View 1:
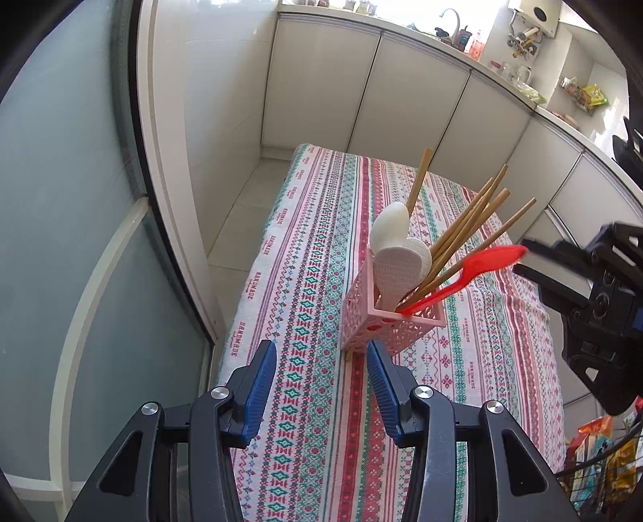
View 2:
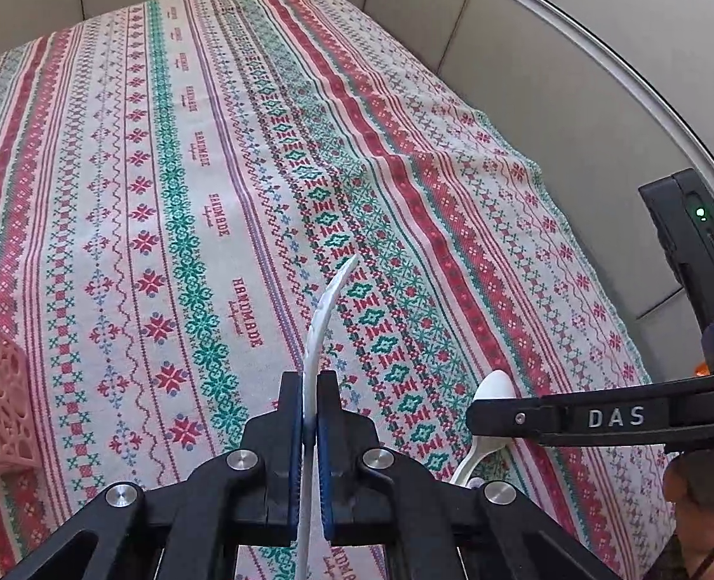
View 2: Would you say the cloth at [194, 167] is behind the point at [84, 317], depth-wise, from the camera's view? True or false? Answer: True
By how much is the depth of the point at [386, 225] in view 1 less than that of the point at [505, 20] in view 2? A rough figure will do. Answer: 43 cm
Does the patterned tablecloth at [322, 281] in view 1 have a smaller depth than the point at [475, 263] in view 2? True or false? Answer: False
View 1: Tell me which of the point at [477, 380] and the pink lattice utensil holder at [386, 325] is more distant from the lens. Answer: The point at [477, 380]
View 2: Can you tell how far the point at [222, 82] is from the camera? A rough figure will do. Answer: 31 cm
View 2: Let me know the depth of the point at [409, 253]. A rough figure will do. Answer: 26 cm
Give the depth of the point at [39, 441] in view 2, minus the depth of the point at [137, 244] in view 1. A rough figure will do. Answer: -5 cm
